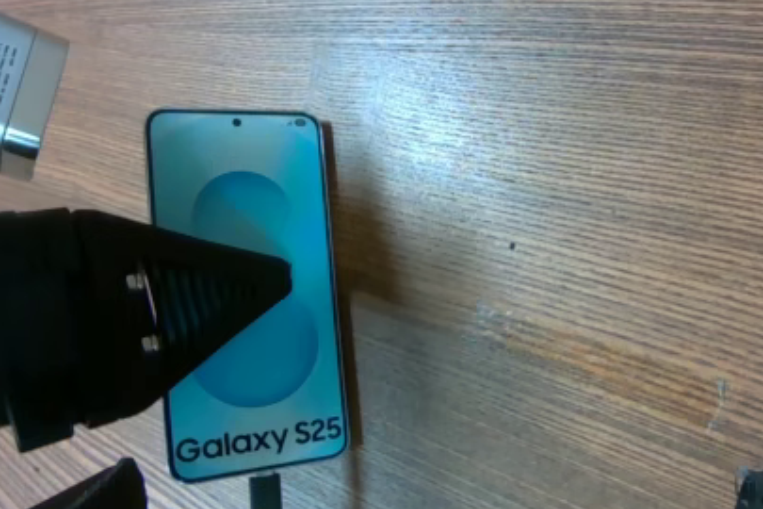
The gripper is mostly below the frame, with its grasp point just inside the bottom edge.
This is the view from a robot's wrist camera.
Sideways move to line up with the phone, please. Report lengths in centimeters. My estimate is 7.1 cm left.
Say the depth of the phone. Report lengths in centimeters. Its depth is about 23.2 cm.
